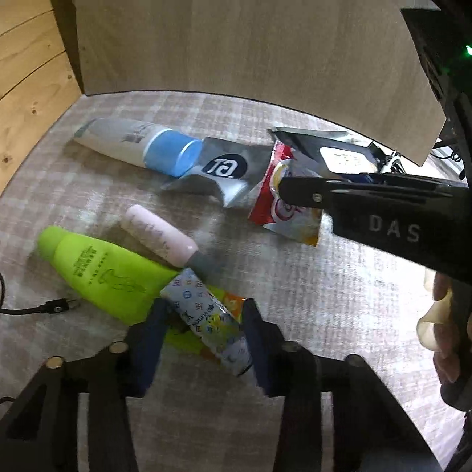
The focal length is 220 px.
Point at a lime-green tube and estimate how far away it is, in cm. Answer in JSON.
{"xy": [99, 272], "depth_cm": 12.8}
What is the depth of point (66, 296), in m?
0.14
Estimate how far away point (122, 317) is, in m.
0.12
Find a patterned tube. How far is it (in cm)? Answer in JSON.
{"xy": [208, 321], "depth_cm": 11.8}
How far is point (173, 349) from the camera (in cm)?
12.6
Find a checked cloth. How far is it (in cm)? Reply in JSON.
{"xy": [335, 290], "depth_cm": 14.2}
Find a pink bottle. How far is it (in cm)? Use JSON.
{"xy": [157, 232], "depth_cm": 13.9}
